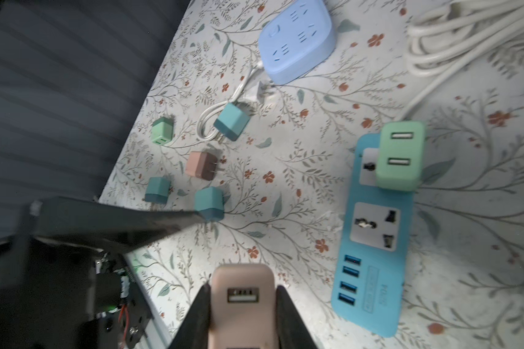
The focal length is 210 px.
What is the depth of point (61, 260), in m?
0.115
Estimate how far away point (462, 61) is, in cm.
17.9
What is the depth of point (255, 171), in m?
0.301
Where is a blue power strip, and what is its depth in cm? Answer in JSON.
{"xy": [371, 295], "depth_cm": 16.8}
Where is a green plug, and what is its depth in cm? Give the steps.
Pixel: (400, 159)
Edge pixels: (396, 189), (403, 121)
Size in the image = √((403 - 396)² + (189 - 121)²) = 68 px
Real size ≈ 4.6 cm
Depth = focal length · real size / size in the image = 210 · 4.6 / 68 = 14.2 cm
